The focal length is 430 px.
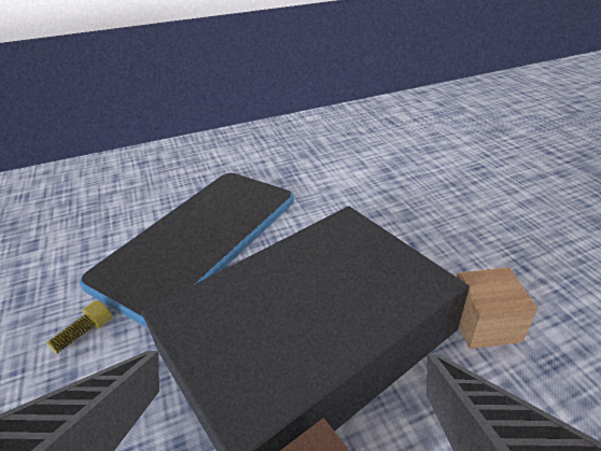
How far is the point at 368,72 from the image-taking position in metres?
2.736

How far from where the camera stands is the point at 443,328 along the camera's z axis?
23.0 cm

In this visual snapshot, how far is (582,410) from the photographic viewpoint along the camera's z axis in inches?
8.08

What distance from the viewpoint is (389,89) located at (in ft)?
8.175

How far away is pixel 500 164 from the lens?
15.30 inches

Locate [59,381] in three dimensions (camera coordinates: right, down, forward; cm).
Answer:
(-13.1, 8.5, 23.8)

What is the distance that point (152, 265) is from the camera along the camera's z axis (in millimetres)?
296

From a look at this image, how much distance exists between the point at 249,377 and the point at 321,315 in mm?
46

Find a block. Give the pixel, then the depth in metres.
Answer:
(494, 308), 0.219 metres

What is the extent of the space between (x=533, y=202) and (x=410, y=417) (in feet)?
0.719

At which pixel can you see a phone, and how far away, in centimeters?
(186, 244), 31.1 centimeters

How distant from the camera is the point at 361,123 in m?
0.471

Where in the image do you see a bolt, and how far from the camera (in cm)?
(81, 326), 25.5 cm

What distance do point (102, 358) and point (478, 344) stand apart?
212 mm

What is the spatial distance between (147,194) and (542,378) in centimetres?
32.6

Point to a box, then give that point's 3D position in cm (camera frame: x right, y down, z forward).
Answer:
(303, 334), at (0.1, 5.2, 20.5)

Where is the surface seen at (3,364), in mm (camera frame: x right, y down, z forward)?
(-168, 79, 250)

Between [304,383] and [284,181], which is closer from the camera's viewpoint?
[304,383]

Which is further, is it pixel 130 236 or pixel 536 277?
pixel 130 236

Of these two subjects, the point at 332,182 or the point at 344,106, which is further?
the point at 344,106

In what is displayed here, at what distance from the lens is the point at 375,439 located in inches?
7.93
